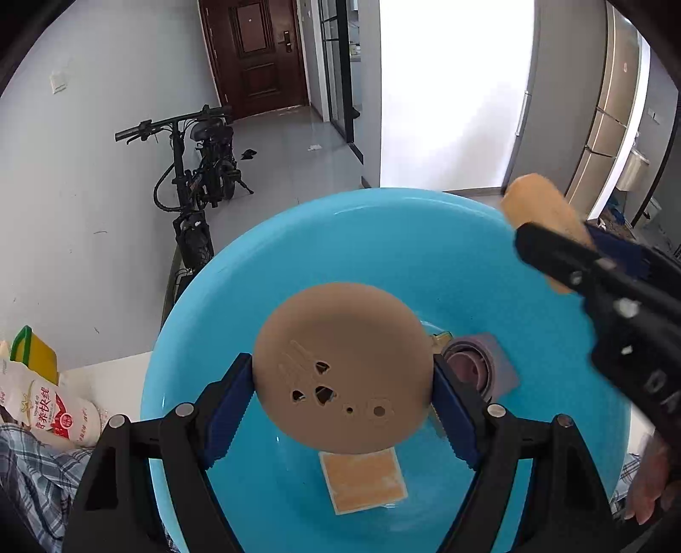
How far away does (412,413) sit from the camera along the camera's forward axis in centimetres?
9.7

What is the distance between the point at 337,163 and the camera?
187.9 cm

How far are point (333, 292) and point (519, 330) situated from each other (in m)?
0.179

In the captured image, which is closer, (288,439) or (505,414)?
(505,414)

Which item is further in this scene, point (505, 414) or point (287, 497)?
point (287, 497)

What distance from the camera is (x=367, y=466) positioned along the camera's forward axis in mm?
142

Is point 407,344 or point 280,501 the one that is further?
point 280,501

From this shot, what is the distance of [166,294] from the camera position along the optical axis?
116.4 centimetres

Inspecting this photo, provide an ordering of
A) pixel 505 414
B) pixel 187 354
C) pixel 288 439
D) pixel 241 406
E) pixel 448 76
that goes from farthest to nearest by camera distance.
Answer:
pixel 448 76 > pixel 288 439 > pixel 187 354 > pixel 241 406 > pixel 505 414

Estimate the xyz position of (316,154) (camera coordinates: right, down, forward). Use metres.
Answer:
(-0.198, -1.119, 2.000)

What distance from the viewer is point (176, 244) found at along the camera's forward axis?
1.379 metres

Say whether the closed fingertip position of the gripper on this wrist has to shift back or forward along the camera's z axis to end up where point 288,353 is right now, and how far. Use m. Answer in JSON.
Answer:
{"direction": "back", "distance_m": 0.030}

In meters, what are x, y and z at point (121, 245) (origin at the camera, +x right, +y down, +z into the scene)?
(-0.941, -0.181, 0.824)

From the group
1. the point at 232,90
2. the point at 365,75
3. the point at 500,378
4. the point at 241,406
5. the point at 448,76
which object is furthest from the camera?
the point at 232,90

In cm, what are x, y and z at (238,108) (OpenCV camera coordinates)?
(-139.8, -246.0, 277.4)

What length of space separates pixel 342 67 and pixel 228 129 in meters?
1.013

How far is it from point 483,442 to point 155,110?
196.4 cm

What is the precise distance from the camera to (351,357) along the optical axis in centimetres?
9.9

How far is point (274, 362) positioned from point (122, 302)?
109.8 cm

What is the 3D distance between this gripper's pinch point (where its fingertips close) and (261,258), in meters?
0.088

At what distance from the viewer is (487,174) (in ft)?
4.642

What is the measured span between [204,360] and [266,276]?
0.073 metres

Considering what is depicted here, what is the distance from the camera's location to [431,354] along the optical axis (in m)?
0.101

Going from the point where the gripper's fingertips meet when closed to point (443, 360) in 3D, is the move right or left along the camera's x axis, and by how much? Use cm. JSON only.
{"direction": "right", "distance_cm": 4.4}

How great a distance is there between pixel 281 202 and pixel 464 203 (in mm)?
1593

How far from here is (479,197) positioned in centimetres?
153.7

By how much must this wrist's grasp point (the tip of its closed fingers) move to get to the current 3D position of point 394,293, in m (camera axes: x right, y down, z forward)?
(0.050, -0.029, 0.104)
